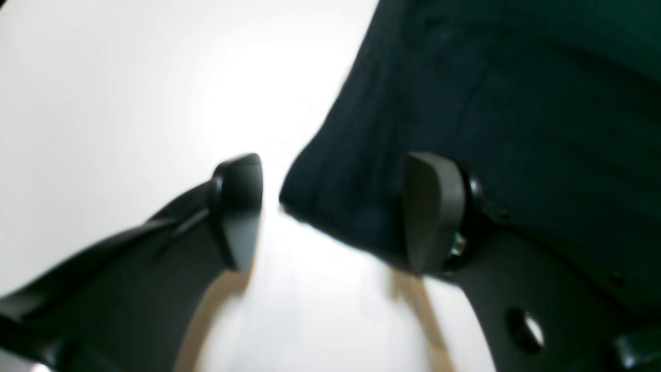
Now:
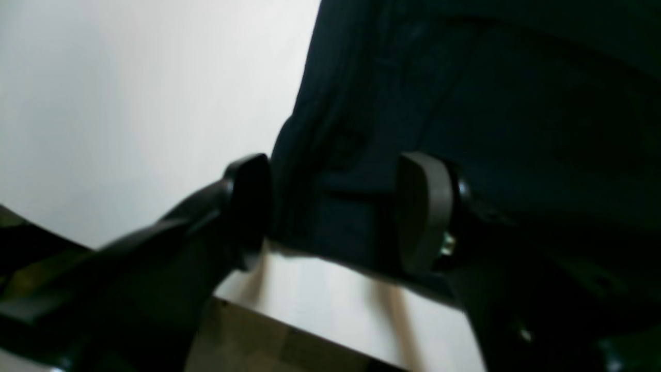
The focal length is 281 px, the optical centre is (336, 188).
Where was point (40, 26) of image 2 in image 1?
out of view
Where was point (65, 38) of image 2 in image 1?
out of view
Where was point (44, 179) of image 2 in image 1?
out of view
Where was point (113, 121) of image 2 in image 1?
out of view
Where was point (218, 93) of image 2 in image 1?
out of view
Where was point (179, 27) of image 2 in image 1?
out of view
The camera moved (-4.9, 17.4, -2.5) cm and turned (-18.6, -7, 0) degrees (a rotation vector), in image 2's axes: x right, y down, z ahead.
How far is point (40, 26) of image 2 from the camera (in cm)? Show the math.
In image 1: out of view, so can't triangulate
Depth ~ 18.1 cm
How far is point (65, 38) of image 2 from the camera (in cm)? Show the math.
In image 1: out of view, so can't triangulate
Depth ~ 17.9 cm
